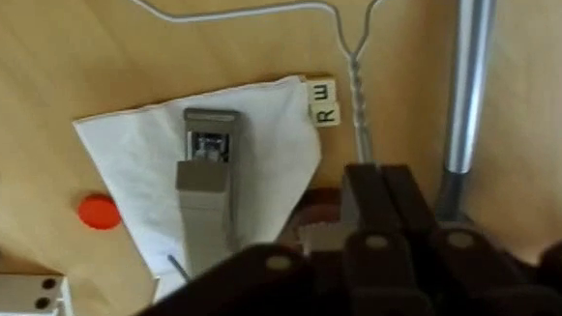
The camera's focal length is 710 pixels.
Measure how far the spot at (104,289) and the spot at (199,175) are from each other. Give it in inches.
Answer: Approximately 7.9 inches
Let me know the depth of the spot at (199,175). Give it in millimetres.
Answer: Approximately 457 millimetres
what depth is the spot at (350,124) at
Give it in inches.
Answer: Approximately 18.7 inches
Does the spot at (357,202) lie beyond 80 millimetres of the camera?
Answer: Yes
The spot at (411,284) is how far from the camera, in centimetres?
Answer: Approximately 11.4 centimetres
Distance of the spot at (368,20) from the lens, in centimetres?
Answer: Approximately 42.1 centimetres
